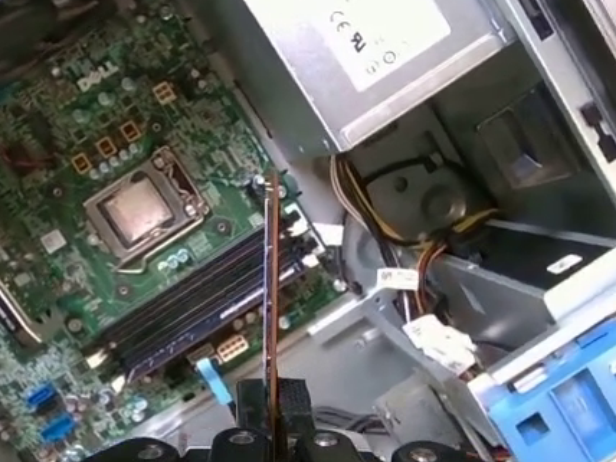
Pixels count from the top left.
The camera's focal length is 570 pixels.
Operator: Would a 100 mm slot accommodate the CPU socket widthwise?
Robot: yep
